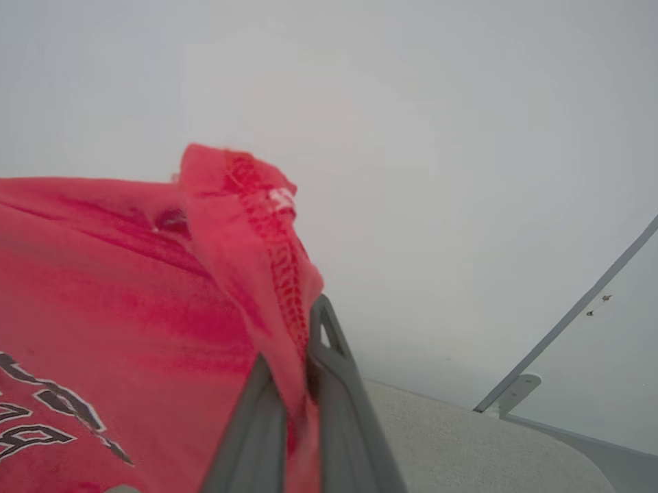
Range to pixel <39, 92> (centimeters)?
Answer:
46.6 centimeters
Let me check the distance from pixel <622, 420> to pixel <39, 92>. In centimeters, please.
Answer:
109.3 centimeters
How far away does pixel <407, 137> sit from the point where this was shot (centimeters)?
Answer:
40.8 centimeters
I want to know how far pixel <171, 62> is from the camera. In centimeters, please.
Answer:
41.0 centimeters
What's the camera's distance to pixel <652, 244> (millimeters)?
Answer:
421 millimeters
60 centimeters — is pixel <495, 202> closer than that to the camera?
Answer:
yep
